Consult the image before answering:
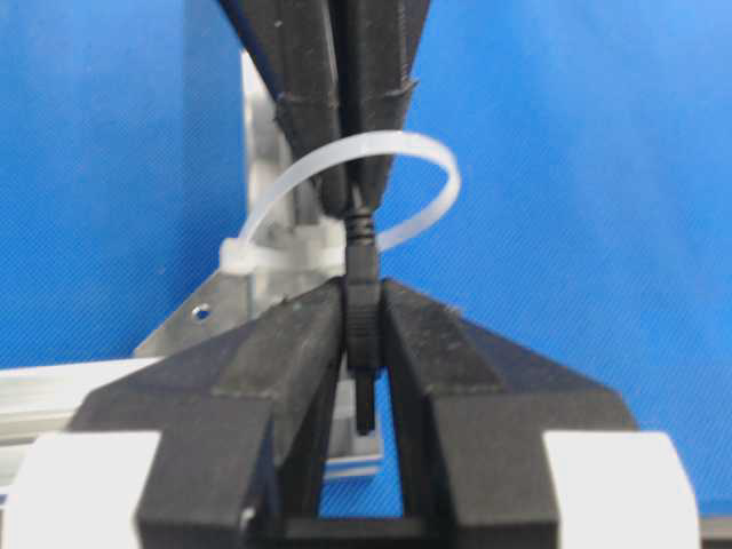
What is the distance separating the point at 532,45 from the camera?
0.248m

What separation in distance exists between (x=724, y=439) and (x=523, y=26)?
0.147 meters

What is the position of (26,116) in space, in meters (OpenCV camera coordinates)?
(-0.101, -0.047, 0.224)

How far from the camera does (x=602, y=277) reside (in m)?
0.212

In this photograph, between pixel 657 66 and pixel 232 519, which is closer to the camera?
pixel 232 519

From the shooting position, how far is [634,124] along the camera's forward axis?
0.775 feet

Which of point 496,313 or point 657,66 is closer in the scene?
point 496,313

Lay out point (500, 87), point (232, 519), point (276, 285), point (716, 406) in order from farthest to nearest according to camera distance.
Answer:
point (500, 87) → point (716, 406) → point (276, 285) → point (232, 519)

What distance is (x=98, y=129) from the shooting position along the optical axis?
0.224 metres

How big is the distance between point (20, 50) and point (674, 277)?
0.709 ft

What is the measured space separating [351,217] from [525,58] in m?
0.123

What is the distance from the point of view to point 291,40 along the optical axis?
0.389 ft

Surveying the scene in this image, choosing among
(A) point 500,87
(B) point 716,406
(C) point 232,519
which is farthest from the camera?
(A) point 500,87

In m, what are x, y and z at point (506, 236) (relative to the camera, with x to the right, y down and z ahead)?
(0.045, -0.010, 0.216)

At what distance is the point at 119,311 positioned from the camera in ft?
0.655

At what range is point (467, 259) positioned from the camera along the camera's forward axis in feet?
0.697

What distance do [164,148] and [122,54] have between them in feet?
0.129

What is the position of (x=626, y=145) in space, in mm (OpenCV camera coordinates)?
(87, -40, 233)

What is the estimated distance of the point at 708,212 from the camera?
0.224 metres

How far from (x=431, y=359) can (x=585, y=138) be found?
0.166m

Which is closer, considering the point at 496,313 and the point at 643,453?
the point at 643,453

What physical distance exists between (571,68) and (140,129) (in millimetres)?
143

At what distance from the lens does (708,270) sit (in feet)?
0.706
